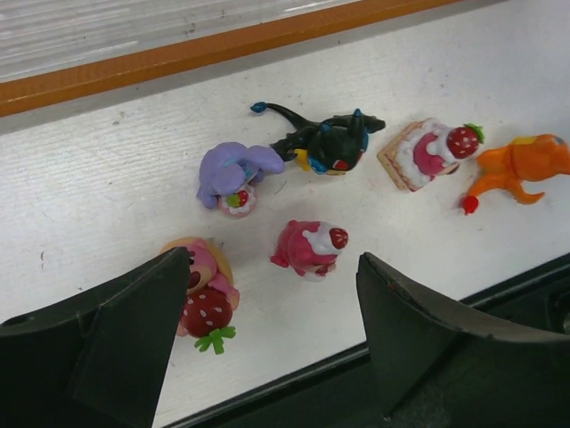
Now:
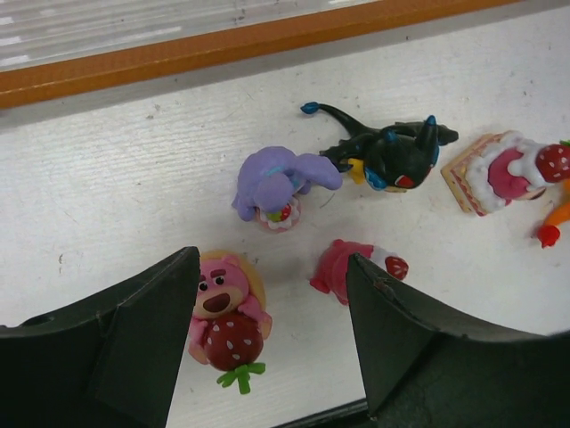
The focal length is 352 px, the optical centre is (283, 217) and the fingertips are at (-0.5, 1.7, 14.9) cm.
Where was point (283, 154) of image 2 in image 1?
[237, 147]
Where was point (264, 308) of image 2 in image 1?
[232, 284]
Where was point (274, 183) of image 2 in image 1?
[229, 172]
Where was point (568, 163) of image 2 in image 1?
[469, 142]
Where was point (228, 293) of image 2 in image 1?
[199, 272]
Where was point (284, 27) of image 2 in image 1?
[231, 38]
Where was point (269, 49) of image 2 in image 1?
[219, 58]
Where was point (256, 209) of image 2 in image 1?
[218, 198]
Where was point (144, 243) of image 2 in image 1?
[119, 236]
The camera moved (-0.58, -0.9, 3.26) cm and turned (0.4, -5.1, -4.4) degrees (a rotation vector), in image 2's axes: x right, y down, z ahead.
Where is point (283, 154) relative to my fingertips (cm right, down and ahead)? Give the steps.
Match in image 1: (237, 147)
Lens distortion: small
Without the rotation = (237, 147) rotated by (-0.4, 5.1, 4.4) degrees = (274, 148)
Parallax in x = 274 − 283 = -9 px, too small to triangulate
Estimated depth ≈ 17.1 cm
Right of the camera = (x − centre x) × depth ÷ focal length = (283 − 283) × 17.1 ÷ 352 = 0.0 cm
Down from the camera = (y − centre y) × depth ÷ focal length = (154 − 217) × 17.1 ÷ 352 = -3.1 cm
From the fingertips = (right, down, depth) − fingertips = (0.0, -3.1, 17.1) − (-0.5, 1.7, 14.9) = (0.5, -4.8, 2.2) cm
Between the fingers? no
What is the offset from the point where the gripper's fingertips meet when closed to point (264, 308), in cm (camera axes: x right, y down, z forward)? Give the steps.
Match in image 1: (232, 284)
Lens distortion: small
Without the rotation = (232, 284) rotated by (-0.4, 5.1, 4.4) degrees = (259, 283)
Parallax in y = 283 − 308 = -25 px
Pixels from centre = 283 − 217 = 66 px
Depth = (focal length × move down − pixels from centre × move ahead) ÷ parallax = (352 × (-0.9) − 66 × 3.26) ÷ (-25) = (-316.8 − 215.16) ÷ (-25) = -531.96 ÷ (-25) = 21.3 cm
Right of the camera = (x − centre x) × depth ÷ focal length = (264 − 283) × 21.3 ÷ 352 = -1.1 cm
Down from the camera = (y − centre y) × depth ÷ focal length = (308 − 217) × 21.3 ÷ 352 = 5.5 cm
From the fingertips = (right, down, depth) − fingertips = (-1.1, 5.5, 21.3) − (-0.5, 1.7, 14.9) = (-0.6, 3.8, 6.4) cm
Between the fingers? no
